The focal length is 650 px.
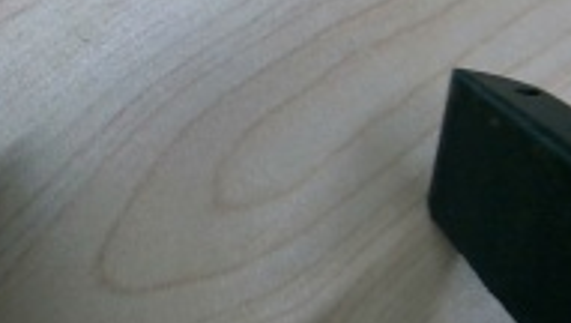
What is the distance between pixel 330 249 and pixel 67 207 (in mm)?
43

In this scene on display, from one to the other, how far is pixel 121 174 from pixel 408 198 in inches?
1.85

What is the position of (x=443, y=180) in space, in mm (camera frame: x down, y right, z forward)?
(3, 22, 101)

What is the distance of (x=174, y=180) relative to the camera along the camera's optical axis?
0.106 metres

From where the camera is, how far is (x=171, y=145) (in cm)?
10.7

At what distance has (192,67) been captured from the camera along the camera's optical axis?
112mm

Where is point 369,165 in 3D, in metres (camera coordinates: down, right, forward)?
(0.001, 0.013, 0.112)

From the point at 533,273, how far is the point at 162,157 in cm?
5.6

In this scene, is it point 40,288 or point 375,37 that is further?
point 375,37

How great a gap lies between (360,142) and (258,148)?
1.7 cm

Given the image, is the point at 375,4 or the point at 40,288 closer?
the point at 40,288

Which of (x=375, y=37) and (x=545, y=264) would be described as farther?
(x=375, y=37)

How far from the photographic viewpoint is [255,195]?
0.108 m

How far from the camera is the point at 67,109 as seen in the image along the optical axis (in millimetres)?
106

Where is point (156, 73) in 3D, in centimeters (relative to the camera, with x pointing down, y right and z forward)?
(-1.5, -2.2, 11.0)

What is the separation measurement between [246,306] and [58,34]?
5.7 centimetres

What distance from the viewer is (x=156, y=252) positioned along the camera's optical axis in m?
0.102

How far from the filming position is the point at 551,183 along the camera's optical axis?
78 millimetres

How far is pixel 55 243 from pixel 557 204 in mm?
70

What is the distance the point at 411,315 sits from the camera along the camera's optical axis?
10.7 cm

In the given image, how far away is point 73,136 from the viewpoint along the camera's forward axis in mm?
105
